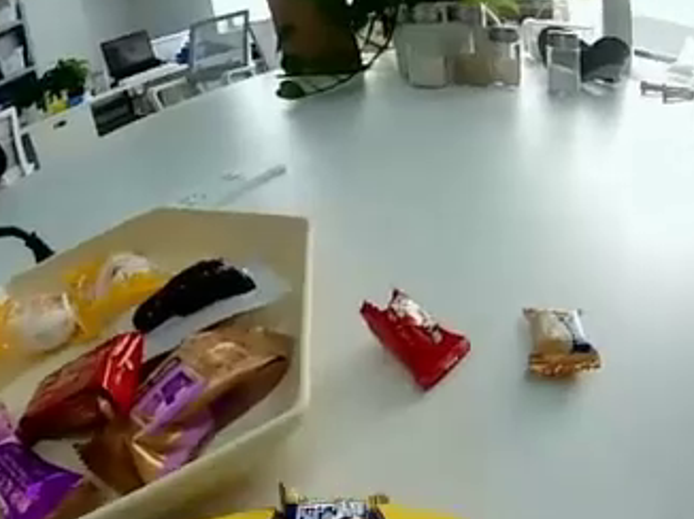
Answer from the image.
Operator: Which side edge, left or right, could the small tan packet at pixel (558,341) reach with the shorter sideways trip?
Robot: right
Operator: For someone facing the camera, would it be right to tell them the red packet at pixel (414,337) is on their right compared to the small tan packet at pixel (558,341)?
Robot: yes
